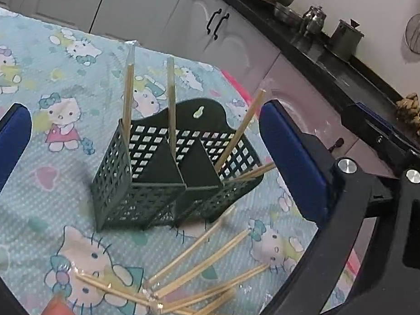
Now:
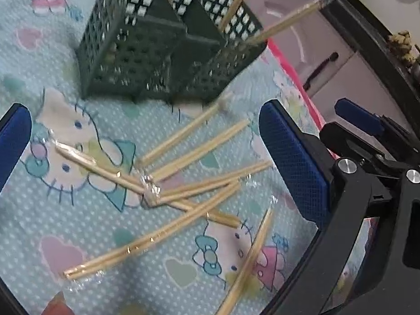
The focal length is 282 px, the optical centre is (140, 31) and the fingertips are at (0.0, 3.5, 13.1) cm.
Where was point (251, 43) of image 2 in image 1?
[249, 177]
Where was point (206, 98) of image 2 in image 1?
[209, 217]
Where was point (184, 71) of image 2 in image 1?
[187, 205]
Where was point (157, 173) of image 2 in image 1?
[162, 290]
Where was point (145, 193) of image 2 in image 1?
[151, 306]
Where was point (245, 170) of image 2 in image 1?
[242, 276]
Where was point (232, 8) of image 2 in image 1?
[232, 141]
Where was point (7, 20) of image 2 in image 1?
[25, 160]
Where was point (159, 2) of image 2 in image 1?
[163, 149]
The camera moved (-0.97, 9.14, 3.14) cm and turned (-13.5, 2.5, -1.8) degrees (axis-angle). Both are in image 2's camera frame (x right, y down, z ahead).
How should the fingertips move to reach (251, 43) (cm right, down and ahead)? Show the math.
In image 1: (249, 177)
Lens distortion: too large to triangulate
Estimated depth: about 28.1 cm
Right of the camera: about 11.7 cm
Down from the camera: about 1.2 cm
From the fingertips = (right, down, depth) - fingertips = (11.7, 1.2, 28.1) - (0.0, 3.5, 13.1) = (11.7, -2.3, 15.0) cm
Between the fingers? no
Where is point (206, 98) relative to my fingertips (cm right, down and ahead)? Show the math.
In image 1: (209, 217)
Lens distortion: too large to triangulate
Estimated depth: about 33.2 cm
Right of the camera: about 8.0 cm
Down from the camera: about 8.2 cm
From the fingertips = (right, down, depth) - fingertips = (8.0, 8.2, 33.2) - (0.0, 3.5, 13.1) = (8.0, 4.7, 20.1) cm
Between the fingers? no
